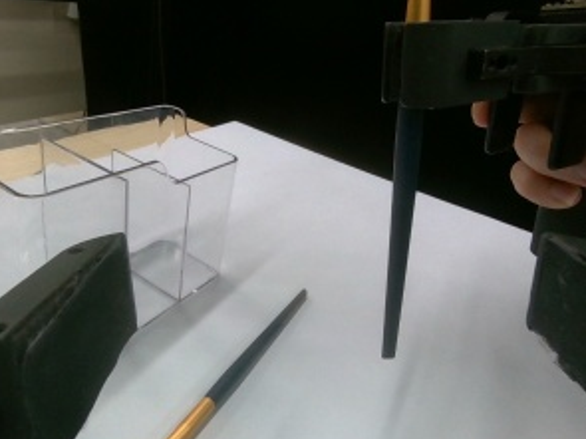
(1) Find the distance between the spot at pixel (553,173) and the camera. [meters]
Solution: That's 0.181 m.
(2) i need the depth for the dark pen at (398,231)
[meters]
Solution: That's 0.144 m.
(3) Which of these two is further from the camera: the spot at pixel (36,259), the spot at pixel (477,378)?
Solution: Looks like the spot at pixel (477,378).
(4) depth check: the spot at pixel (439,412) beyond the spot at pixel (231,298)? Reply YES or NO.
Solution: NO
(5) what depth is the spot at pixel (583,418) at
[meters]
Solution: Its depth is about 0.243 m.
(6) If I'm looking through this camera, how far away is the spot at pixel (491,384) in meters?
Solution: Estimated at 0.252 m.
(7) what's the real distance the dark pen at (398,231) to the spot at pixel (491,384)
[meters]
Solution: Approximately 0.165 m.
